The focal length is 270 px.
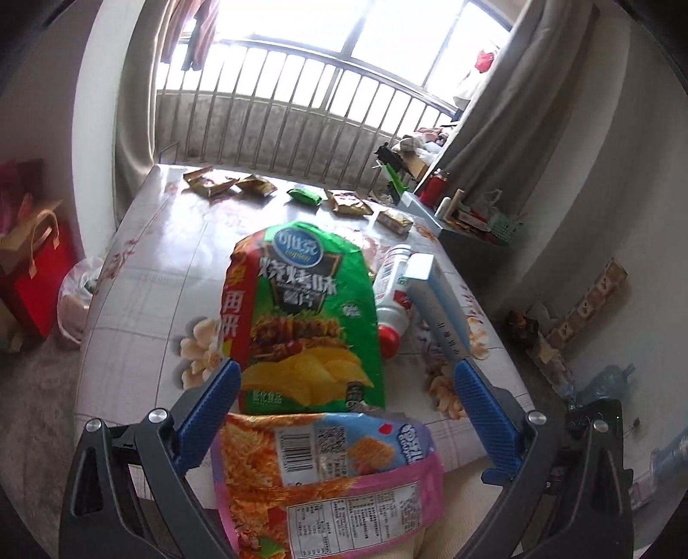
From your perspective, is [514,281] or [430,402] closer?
[430,402]

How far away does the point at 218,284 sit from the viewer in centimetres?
30.3

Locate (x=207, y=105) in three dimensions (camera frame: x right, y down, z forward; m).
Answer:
(-1.039, -1.407, 1.458)

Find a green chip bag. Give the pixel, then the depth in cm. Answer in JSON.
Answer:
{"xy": [308, 318], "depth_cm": 23.5}

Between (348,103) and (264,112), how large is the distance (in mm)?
658

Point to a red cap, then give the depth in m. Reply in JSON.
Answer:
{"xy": [388, 342], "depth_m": 0.279}

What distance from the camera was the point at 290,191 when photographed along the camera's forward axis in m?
0.537

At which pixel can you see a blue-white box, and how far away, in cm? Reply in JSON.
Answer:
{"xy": [434, 297], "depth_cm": 29.9}

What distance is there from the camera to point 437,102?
5.693 feet

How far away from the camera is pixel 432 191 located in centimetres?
112.4

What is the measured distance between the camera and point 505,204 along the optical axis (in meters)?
1.224

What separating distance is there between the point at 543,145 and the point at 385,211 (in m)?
1.287

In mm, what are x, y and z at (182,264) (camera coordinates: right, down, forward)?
(-213, -33, 302)

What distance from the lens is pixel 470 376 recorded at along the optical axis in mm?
92

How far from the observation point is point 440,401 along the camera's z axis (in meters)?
0.284

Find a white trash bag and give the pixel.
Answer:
(78, 297)

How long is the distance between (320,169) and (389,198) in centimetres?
64.0

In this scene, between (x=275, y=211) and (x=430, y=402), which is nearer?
(x=430, y=402)

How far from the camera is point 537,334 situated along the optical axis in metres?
1.163

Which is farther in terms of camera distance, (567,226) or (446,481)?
(567,226)

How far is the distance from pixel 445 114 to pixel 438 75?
16.31 inches

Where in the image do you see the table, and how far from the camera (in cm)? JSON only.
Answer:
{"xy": [142, 301], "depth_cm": 23.7}
